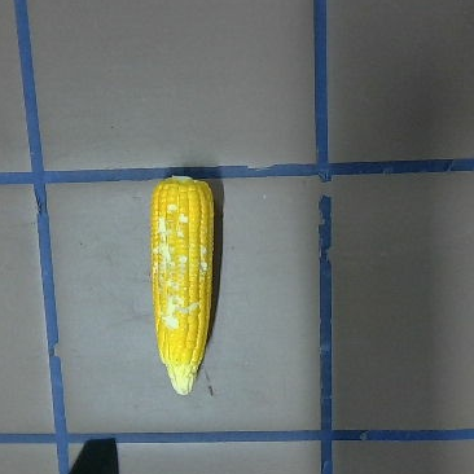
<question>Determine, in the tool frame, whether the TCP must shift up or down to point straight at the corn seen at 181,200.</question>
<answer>It's up in the gripper's frame.</answer>
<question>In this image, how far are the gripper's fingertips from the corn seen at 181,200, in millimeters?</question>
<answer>It measures 314 millimeters.</answer>
